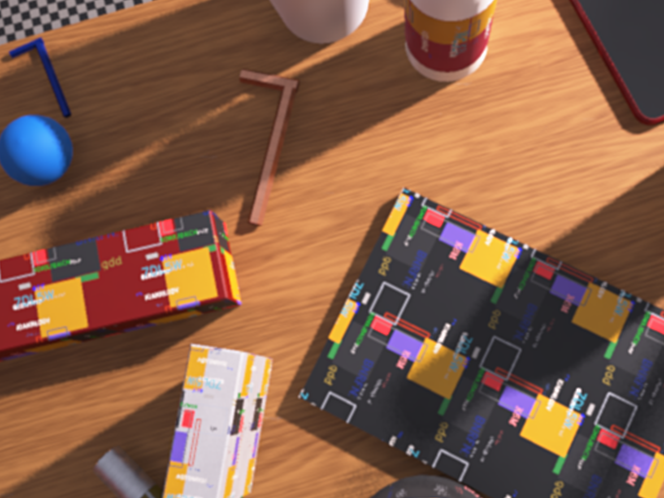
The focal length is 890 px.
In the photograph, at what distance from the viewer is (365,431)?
0.471 metres

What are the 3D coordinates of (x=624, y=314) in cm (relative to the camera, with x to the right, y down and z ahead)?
(15.4, 3.4, 46.8)

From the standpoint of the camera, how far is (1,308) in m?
0.471

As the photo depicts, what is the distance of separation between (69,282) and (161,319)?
0.169ft

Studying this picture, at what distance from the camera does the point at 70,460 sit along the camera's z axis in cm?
49.4

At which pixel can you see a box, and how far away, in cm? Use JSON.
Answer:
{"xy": [217, 428], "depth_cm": 40.5}

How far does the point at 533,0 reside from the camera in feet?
1.676

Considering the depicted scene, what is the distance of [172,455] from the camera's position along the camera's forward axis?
405 mm

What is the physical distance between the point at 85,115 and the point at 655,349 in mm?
345

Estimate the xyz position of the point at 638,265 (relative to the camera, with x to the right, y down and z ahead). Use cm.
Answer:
(16.6, 0.9, 48.1)

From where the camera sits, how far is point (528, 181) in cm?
49.4

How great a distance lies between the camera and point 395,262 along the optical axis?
1.586 ft

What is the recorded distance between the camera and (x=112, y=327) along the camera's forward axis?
1.545 ft
